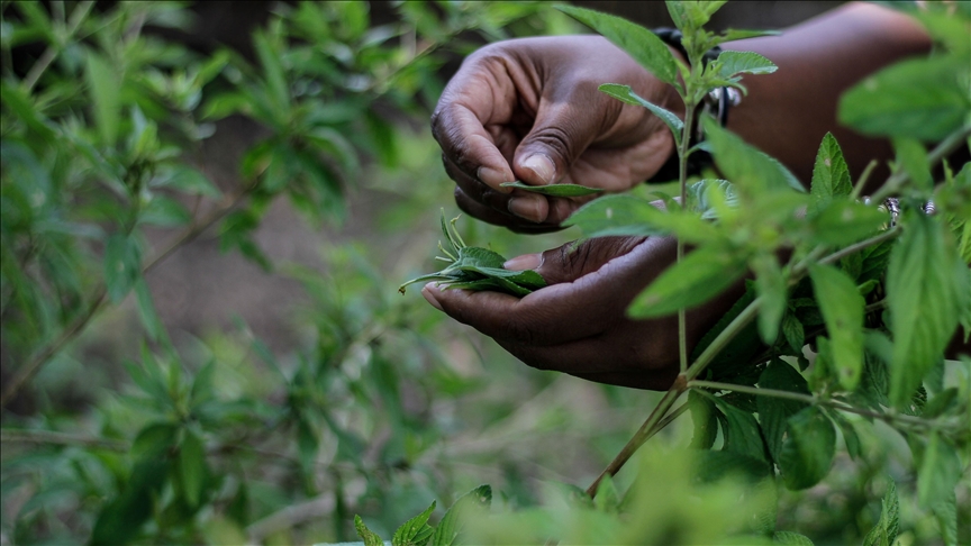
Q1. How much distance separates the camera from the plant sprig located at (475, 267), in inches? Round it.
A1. 22

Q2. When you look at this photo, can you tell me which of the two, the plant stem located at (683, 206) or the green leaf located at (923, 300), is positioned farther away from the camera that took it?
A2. plant stem

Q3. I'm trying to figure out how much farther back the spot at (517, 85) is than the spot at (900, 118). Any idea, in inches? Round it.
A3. 14

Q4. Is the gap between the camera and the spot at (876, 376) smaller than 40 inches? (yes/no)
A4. yes

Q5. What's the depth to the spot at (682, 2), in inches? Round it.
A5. 20

